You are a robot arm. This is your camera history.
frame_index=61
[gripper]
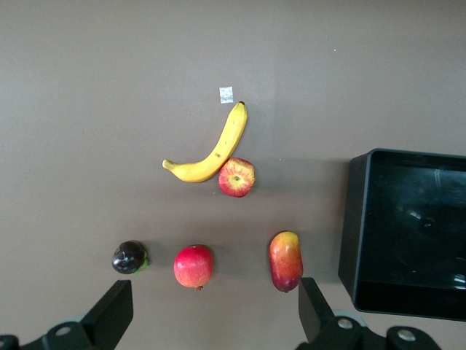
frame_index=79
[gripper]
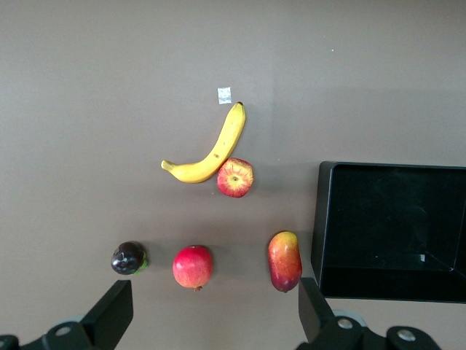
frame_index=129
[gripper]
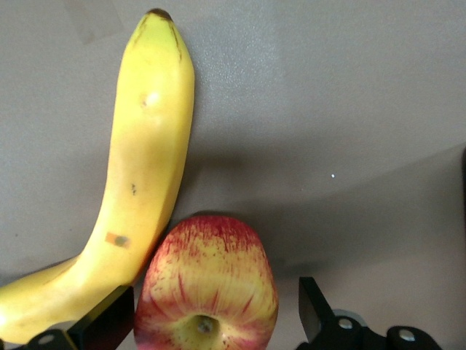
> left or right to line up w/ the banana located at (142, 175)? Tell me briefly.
Left, no doubt.
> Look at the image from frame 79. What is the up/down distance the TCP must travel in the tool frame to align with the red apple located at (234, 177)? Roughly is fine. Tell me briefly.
3 centimeters up in the wrist view.
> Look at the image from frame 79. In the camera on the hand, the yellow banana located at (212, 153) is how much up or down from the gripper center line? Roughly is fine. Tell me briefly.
8 centimeters up.
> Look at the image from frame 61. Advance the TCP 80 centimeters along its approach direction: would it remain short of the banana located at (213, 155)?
no
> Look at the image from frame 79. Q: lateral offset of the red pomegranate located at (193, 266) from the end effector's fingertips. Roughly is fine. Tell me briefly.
7 centimeters to the left or so.
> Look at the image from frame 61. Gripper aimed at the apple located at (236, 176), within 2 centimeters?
no
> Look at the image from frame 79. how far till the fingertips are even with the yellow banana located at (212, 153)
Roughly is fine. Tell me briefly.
36 centimeters along the approach axis.
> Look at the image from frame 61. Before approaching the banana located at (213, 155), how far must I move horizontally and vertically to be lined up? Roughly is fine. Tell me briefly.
The offset is 3 centimeters to the left and 7 centimeters up.
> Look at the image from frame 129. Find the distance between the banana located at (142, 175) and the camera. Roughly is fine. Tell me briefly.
The camera is 13 centimeters from the banana located at (142, 175).
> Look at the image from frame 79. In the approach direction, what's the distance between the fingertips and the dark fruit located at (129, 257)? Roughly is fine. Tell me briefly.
37 centimeters along the approach axis.
